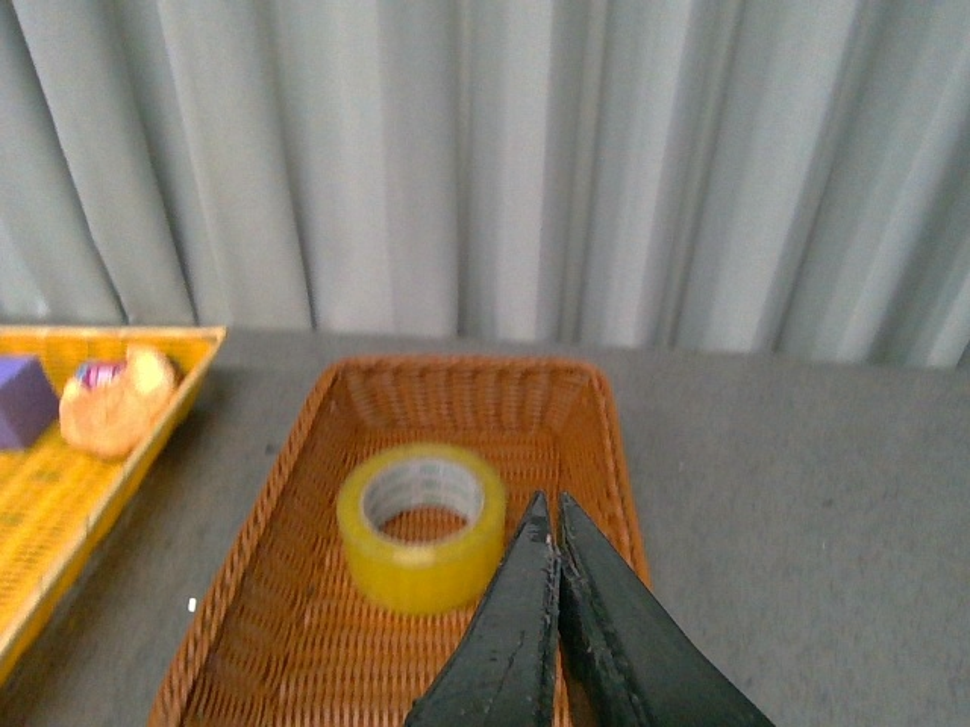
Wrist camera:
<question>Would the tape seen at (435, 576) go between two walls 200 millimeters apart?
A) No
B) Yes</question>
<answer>B)</answer>
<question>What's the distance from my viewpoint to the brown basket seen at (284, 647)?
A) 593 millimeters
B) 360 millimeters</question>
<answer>B)</answer>
